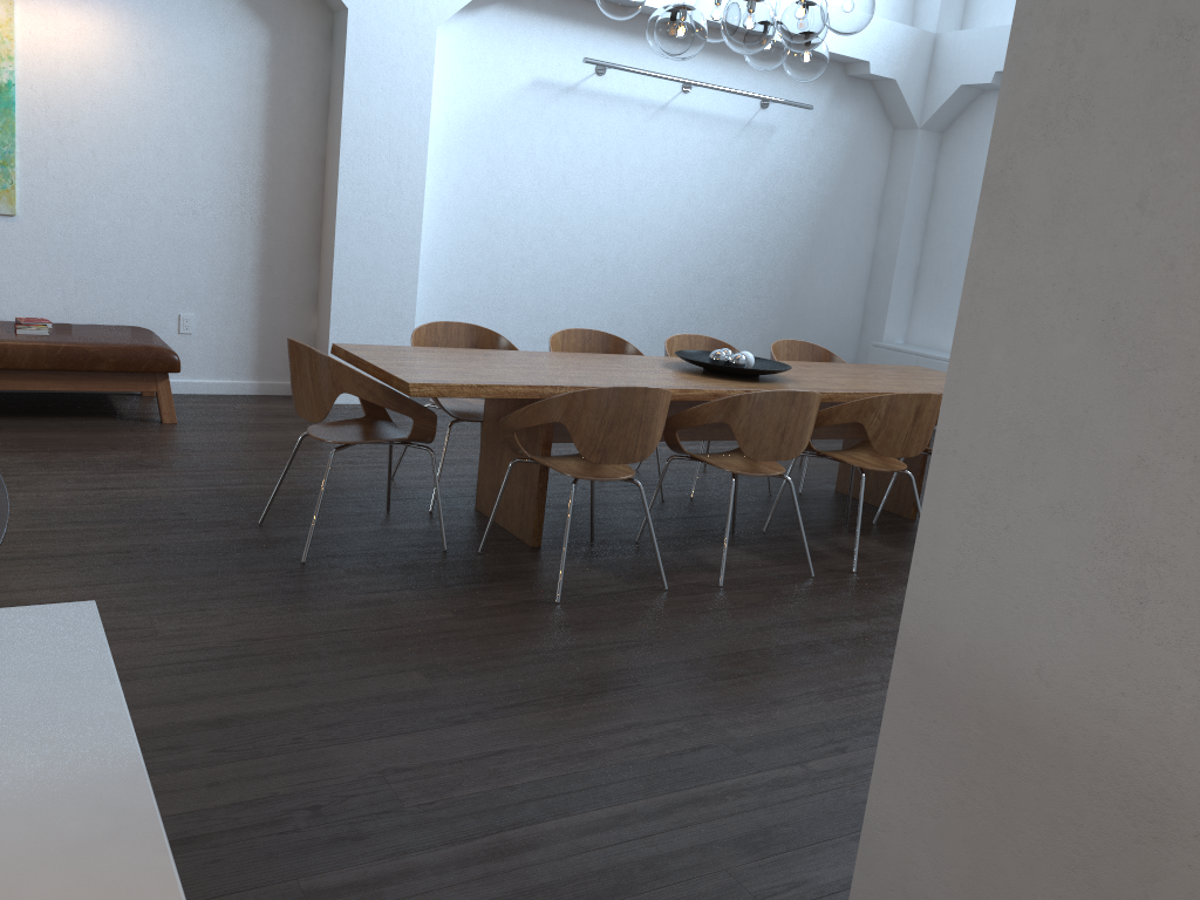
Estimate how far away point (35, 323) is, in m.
6.079
